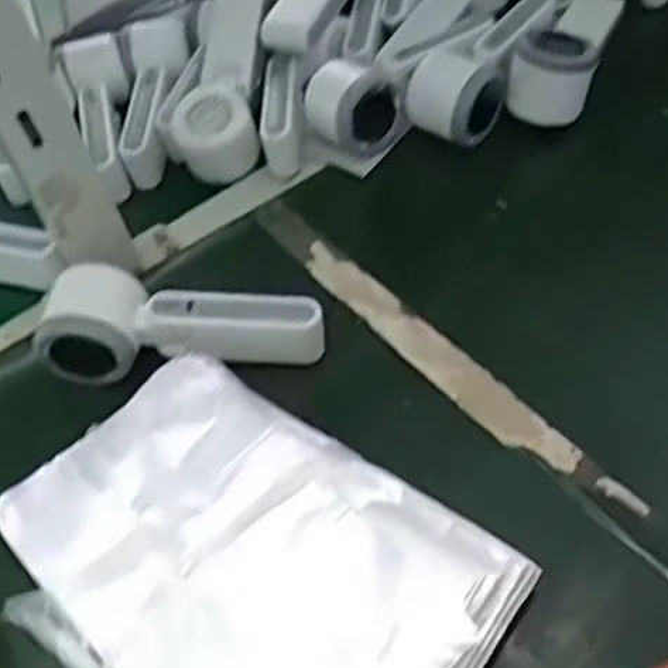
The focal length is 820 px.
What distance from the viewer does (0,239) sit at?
22.27 inches

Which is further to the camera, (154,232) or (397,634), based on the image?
(154,232)

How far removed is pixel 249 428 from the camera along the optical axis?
1.421 feet

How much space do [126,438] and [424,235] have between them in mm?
331

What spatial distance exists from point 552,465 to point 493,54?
317 millimetres

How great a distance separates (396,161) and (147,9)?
24.2 cm

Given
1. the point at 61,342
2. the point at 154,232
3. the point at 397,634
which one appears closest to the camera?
the point at 397,634

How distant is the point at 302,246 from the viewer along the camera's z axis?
56.7 centimetres

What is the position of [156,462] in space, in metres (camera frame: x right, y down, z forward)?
(-0.092, 0.067, 0.429)

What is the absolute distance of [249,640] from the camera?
0.367m

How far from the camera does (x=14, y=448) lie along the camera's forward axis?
48.7cm

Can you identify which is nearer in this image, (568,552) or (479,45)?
(568,552)

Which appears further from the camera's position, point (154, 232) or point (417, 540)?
point (154, 232)

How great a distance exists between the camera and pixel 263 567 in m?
0.388

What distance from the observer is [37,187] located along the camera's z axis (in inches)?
19.04

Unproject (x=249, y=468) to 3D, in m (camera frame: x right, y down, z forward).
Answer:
(-0.043, 0.068, 0.419)

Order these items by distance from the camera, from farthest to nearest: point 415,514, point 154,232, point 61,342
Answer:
point 154,232
point 61,342
point 415,514

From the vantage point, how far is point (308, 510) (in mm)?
400

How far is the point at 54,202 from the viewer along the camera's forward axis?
491mm

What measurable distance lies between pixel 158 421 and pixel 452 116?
0.975ft

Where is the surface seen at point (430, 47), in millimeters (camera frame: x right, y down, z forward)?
(69, -206, 587)

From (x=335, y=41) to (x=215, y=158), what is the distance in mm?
140

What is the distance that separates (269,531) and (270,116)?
1.069 feet
